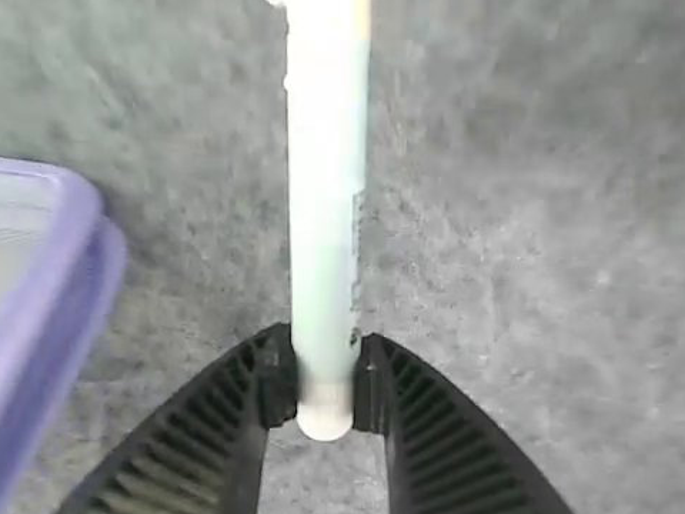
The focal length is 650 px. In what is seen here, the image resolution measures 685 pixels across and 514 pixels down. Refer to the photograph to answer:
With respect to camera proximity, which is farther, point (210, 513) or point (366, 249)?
point (366, 249)

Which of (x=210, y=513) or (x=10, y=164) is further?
(x=10, y=164)

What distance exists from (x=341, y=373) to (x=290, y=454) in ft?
0.38

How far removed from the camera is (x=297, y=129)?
0.11 metres

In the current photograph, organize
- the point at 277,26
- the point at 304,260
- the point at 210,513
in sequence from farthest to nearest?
1. the point at 277,26
2. the point at 304,260
3. the point at 210,513

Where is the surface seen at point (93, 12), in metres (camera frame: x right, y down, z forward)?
(-0.073, -0.072, 0.191)

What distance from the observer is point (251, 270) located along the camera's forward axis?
211 millimetres

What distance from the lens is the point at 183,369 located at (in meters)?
0.23

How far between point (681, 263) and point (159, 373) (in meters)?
0.17

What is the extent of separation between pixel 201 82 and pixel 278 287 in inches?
2.70

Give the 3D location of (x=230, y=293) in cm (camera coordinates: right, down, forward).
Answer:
(-3.7, 1.2, 21.4)

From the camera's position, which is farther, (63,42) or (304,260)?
(63,42)

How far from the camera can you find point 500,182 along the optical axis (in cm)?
19.8

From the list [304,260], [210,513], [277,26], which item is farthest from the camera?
[277,26]

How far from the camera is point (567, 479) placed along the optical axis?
22.8 cm

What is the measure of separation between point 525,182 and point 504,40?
42 mm

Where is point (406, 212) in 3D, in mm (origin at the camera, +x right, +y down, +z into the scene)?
(20, -14, 203)

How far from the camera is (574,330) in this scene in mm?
211

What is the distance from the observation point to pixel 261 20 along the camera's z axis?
18.9cm

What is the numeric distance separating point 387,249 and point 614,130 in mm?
77

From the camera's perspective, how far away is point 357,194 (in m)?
0.11

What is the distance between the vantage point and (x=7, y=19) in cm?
19.4

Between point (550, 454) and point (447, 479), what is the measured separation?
149mm
